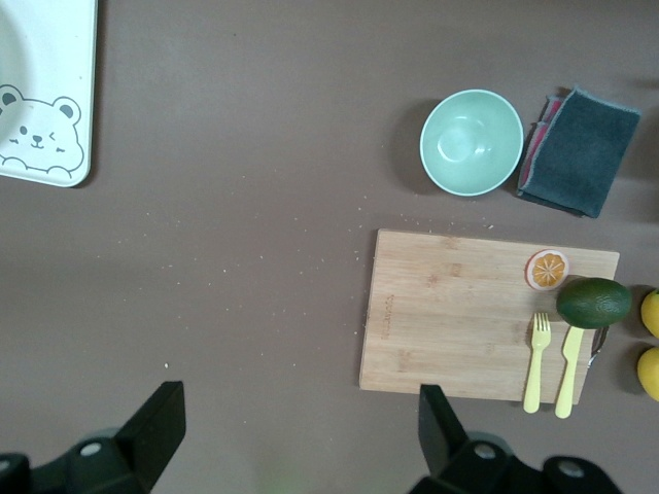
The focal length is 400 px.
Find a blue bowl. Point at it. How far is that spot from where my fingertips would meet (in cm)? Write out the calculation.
Where the fingertips would meet: at (305, 393), depth ≈ 16.4 cm
Blue bowl: at (472, 134), depth ≈ 49.0 cm
Forward = object depth − fingertip depth = 49.0 − 16.4 = 32.6 cm
Right of the fingertips ≈ 18.4 cm
Down from the fingertips ≈ -20.1 cm
Total distance = √(forward² + right² + down²) = √(32.6² + 18.4² + (-20.1)²) = 42.5 cm
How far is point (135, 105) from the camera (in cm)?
49.6
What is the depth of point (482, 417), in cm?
60.4
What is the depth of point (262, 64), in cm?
48.5
